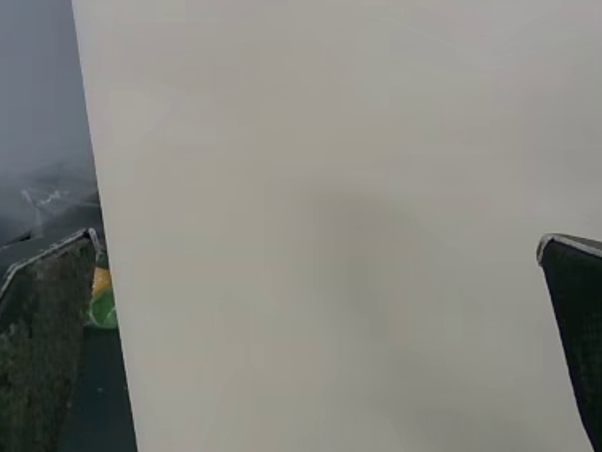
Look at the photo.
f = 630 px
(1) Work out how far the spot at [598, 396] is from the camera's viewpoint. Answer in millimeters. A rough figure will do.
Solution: Maybe 82 mm.
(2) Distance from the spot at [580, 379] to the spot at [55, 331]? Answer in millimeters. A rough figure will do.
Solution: About 72 mm, straight-line.
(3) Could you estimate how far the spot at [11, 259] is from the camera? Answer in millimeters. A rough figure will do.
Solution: Around 75 mm.
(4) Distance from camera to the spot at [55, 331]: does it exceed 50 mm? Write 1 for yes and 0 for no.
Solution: 1
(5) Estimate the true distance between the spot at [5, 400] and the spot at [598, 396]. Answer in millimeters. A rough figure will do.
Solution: approx 73 mm
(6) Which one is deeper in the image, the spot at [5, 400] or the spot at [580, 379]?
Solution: The spot at [580, 379] is more distant.
